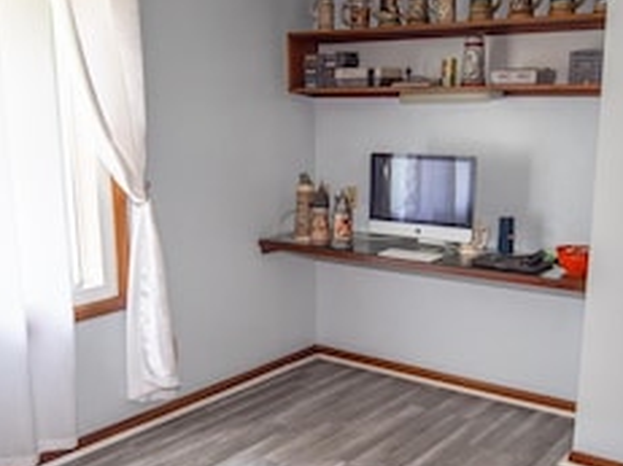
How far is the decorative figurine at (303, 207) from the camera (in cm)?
400.2
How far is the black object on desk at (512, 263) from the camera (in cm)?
328.7
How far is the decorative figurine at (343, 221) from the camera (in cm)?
391.6
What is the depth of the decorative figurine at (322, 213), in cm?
396.3
